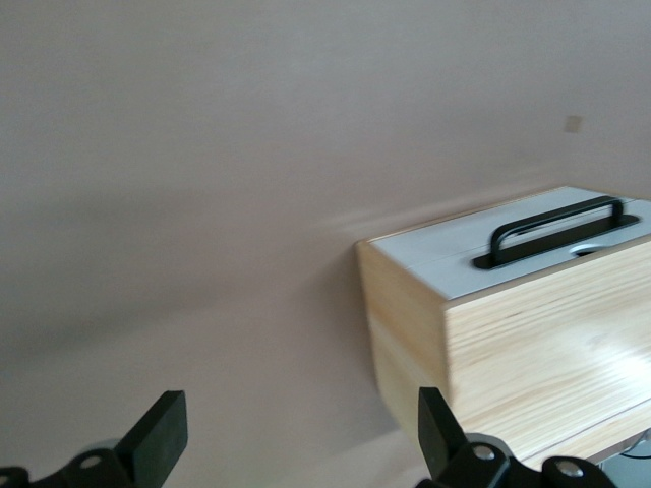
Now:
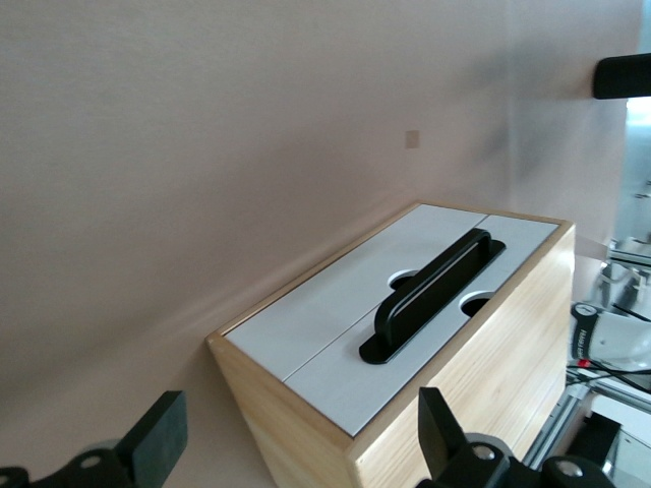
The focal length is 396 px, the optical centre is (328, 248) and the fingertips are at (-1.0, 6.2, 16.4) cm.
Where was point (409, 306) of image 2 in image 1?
[526, 242]
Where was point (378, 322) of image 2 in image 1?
[492, 240]
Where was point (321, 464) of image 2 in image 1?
[420, 328]
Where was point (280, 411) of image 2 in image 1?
[399, 290]
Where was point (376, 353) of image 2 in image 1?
[485, 264]
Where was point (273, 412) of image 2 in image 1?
[393, 294]
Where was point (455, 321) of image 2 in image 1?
[563, 257]
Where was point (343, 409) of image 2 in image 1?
[447, 286]
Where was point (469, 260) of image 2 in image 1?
[597, 225]
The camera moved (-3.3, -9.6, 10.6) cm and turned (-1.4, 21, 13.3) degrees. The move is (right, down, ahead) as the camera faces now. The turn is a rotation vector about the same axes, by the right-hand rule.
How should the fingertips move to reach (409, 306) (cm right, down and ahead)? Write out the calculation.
Same point in image 1: (526, 242)
Lens distortion: small
With the camera's turn undone = (526, 242) rotated by (1.4, -21, -13.3) degrees = (361, 208)
Disparity in y = 208 − 306 = -98 px
Pixels from centre = 208 − 248 = -40 px
Depth = (focal length × move down − pixels from centre × move ahead) ÷ disparity = (396 × (-9.6) − (-40) × 10.6) ÷ (-98) = (-3801.6 − (-424)) ÷ (-98) = -3377.6 ÷ (-98) = 34.5 cm
Right of the camera = (x − centre x) × depth ÷ focal length = (409 − 328) × 34.5 ÷ 396 = 7.1 cm
Down from the camera = (y − centre y) × depth ÷ focal length = (306 − 248) × 34.5 ÷ 396 = 5.1 cm
From the fingertips = (right, down, depth) − fingertips = (7.1, 5.1, 34.5) − (-1.0, 6.2, 16.4) = (8.1, -1.1, 18.1) cm
Between the fingers? no
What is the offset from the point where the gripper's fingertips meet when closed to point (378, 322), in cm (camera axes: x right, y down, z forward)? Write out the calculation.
Same point in image 1: (492, 240)
Lens distortion: small
With the camera's turn undone = (492, 240) rotated by (1.4, -21, -13.3) degrees = (333, 213)
Disparity in y = 213 − 322 = -109 px
Pixels from centre = 213 − 248 = -35 px
Depth = (focal length × move down − pixels from centre × move ahead) ÷ disparity = (396 × (-9.6) − (-35) × 10.6) ÷ (-109) = (-3801.6 − (-371)) ÷ (-109) = -3430.6 ÷ (-109) = 31.5 cm
Right of the camera = (x − centre x) × depth ÷ focal length = (378 − 328) × 31.5 ÷ 396 = 4.0 cm
Down from the camera = (y − centre y) × depth ÷ focal length = (322 − 248) × 31.5 ÷ 396 = 5.9 cm
From the fingertips = (right, down, depth) − fingertips = (4.0, 5.9, 31.5) − (-1.0, 6.2, 16.4) = (5.0, -0.3, 15.1) cm
Between the fingers? no
